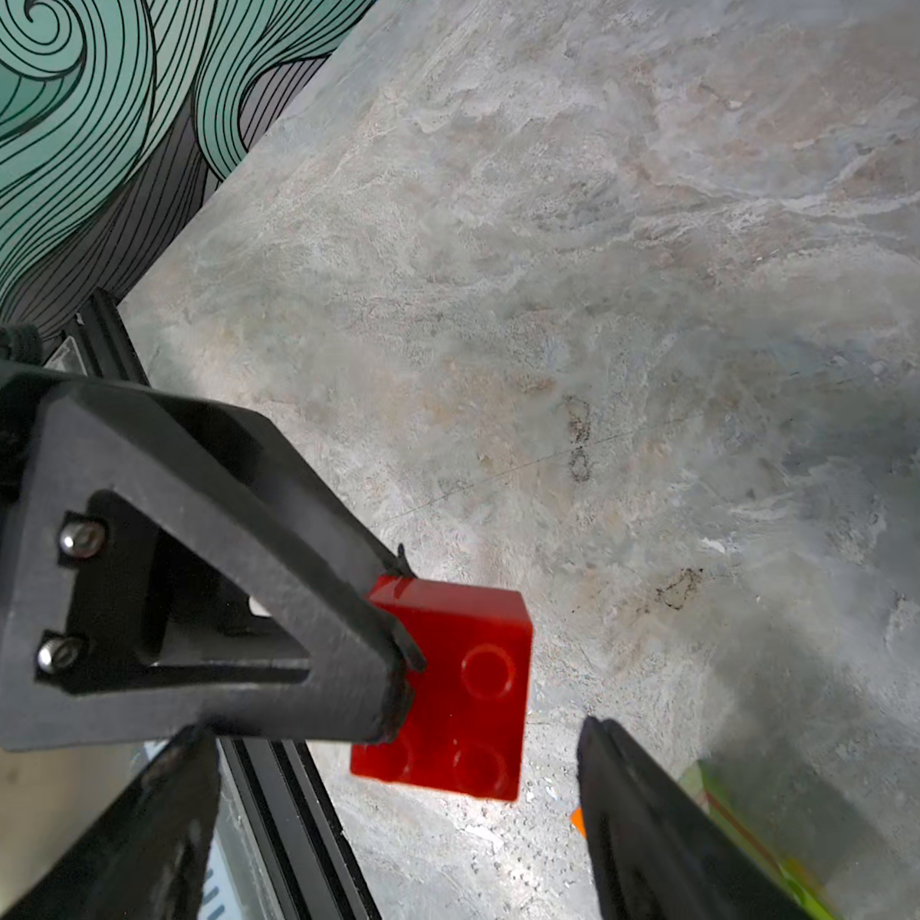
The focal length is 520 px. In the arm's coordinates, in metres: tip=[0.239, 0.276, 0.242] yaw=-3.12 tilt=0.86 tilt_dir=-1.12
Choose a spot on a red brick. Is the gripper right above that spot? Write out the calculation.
Red brick: at (467, 692)
Where the gripper would land: (391, 749)
Offset right in the image: about 0.013 m
Offset up in the image: about 0.010 m
Image right, in the arm's axes = (cos(yaw), sin(yaw)) = (cos(-3.12), sin(-3.12)) = (-1.000, -0.022)
Image up, in the arm's axes = (-sin(yaw), cos(yaw)) = (0.022, -1.000)
Move = offset right * image right + offset up * image up = 0.013 * (-1.000, -0.022) + 0.010 * (0.022, -1.000) = (-0.013, -0.010) m
Target = tip + move = (0.239, 0.276) + (-0.013, -0.010) = (0.226, 0.266) m
Length of the move = sqrt((-0.013)^2 + (-0.010)^2) = 0.016 m
Lined up (within 0.02 m)? 0.016 < 0.02, so yes
